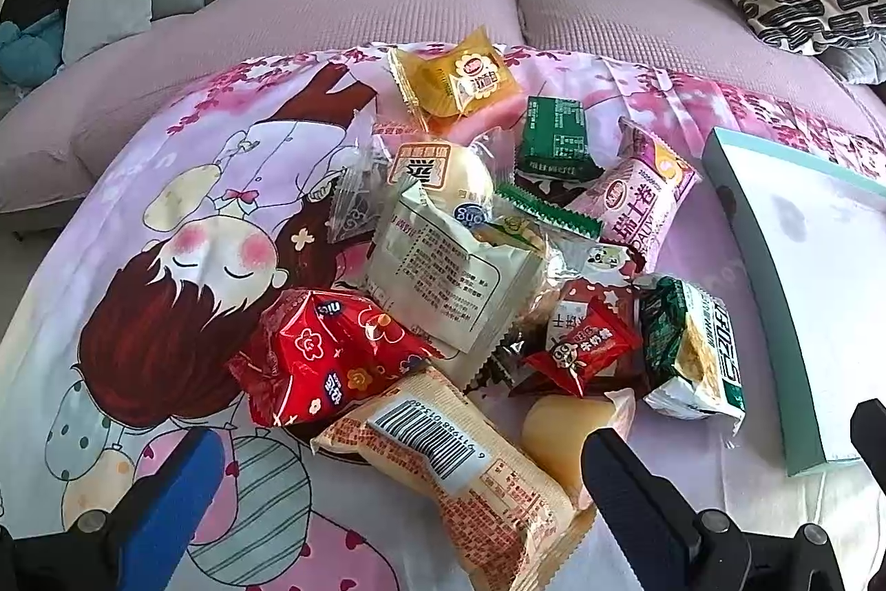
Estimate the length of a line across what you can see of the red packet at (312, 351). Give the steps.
Actual size ≈ 6.6 cm
Edges: (241, 389), (386, 313)
Size in the image = √((386 - 241)² + (389 - 313)²) = 164 px
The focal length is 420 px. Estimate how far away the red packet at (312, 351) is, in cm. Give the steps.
Distance from the camera = focal length · actual size / size in the image = 420 · 6.6 / 164 = 16.9 cm
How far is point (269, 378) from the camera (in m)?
0.151
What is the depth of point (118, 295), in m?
0.236
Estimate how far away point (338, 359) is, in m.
0.168
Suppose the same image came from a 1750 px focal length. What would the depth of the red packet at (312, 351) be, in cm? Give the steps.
Distance from the camera = focal length · actual size / size in the image = 1750 · 6.6 / 164 = 70.4 cm
